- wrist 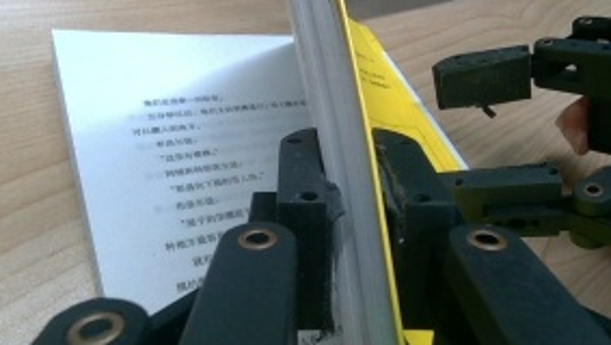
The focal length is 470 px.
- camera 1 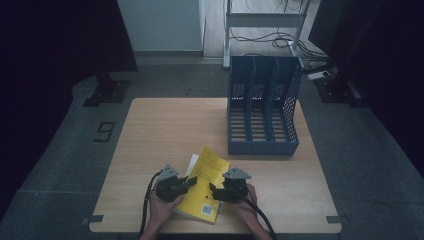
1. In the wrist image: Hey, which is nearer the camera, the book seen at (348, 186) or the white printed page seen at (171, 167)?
It looks like the book is nearer.
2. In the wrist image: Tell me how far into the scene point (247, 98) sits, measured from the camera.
It's about 19.5cm away.
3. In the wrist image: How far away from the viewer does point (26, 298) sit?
Close to 13.1cm.
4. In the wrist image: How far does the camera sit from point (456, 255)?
Somewhere near 7.0cm.
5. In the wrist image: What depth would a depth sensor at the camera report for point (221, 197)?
16.4cm, roughly.
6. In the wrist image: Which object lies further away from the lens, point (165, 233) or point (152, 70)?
point (152, 70)
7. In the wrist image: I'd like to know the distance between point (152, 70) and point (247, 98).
Roughly 3.9cm in a straight line.
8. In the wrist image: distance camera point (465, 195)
Depth: 14.3cm.
